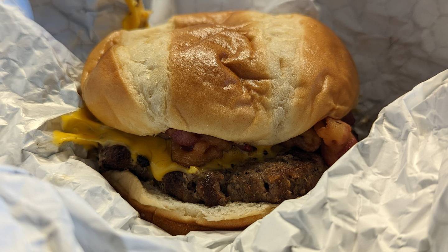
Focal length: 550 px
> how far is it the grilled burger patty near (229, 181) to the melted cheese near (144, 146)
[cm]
about 4.0 centimeters
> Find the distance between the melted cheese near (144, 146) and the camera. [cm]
about 23.3 centimeters
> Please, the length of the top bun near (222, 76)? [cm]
about 10.8 centimeters
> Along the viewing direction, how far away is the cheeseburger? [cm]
about 20.7 centimeters
